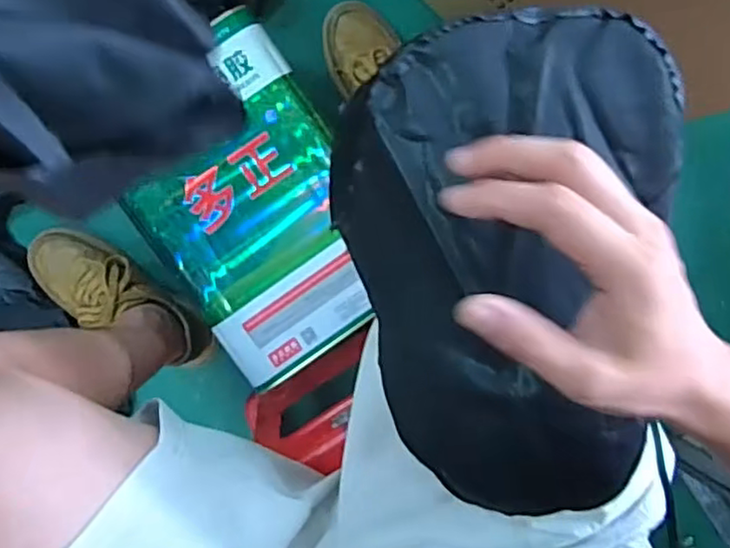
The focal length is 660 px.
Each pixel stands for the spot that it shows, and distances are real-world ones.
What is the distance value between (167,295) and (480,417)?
22.10 inches

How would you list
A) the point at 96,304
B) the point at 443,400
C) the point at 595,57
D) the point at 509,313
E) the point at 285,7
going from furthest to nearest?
the point at 285,7 → the point at 96,304 → the point at 443,400 → the point at 595,57 → the point at 509,313

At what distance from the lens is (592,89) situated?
38.2 centimetres

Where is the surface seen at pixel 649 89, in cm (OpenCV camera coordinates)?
(16.9, -11.0, 39.0)

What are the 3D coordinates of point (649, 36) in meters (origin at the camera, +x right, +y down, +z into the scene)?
(0.165, -0.138, 0.380)

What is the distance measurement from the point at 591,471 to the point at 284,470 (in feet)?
0.869

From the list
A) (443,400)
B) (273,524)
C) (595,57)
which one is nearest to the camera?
(595,57)

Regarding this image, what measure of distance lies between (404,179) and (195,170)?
37.9 centimetres

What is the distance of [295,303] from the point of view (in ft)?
2.331

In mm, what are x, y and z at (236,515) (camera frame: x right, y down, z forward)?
(-98, 183, 497)

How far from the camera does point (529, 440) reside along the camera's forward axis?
43.5cm

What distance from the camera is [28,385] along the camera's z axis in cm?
46.0

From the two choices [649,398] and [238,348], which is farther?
[238,348]

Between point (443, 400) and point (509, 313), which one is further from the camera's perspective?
point (443, 400)

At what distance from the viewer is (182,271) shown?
709 mm

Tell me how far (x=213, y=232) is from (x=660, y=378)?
517mm

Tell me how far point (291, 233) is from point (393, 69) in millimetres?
361

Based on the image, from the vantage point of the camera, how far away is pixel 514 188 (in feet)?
0.935

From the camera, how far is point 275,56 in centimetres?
69.8

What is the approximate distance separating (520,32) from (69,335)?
47.7 centimetres

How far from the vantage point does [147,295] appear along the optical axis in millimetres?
828

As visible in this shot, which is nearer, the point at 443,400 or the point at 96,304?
the point at 443,400

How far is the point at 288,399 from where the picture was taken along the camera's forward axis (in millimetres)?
832
